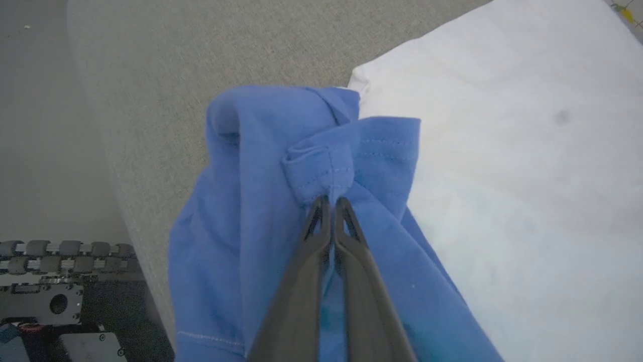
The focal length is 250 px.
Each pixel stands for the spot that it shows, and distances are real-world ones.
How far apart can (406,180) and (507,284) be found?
0.252 ft

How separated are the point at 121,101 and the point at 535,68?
11.78 inches

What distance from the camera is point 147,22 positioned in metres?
0.197

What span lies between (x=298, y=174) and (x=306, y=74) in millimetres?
95

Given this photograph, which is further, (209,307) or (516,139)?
(516,139)

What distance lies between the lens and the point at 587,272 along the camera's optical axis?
0.412ft

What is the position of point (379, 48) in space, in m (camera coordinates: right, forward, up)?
(0.041, 0.175, 0.095)

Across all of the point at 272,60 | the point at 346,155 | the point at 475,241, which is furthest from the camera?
the point at 272,60

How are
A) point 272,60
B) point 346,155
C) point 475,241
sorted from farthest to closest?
point 272,60, point 475,241, point 346,155

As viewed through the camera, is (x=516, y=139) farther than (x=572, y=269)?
Yes

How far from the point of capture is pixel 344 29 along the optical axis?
18.2cm

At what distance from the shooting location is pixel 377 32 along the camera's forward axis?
17.9 centimetres

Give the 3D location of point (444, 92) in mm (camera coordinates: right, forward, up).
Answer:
(80, 160, 57)

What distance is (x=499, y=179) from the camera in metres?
0.141

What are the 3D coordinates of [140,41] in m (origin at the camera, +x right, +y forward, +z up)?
(-0.144, 0.191, 0.111)

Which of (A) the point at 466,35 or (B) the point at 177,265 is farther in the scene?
(A) the point at 466,35

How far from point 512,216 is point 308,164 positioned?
4.60 inches

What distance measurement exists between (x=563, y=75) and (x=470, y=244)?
0.149 m

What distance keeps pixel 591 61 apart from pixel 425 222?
191mm

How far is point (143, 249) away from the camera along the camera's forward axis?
0.148 metres

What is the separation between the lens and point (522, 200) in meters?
0.137

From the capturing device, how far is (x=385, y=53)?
0.173 meters

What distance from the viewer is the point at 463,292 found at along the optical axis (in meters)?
0.126
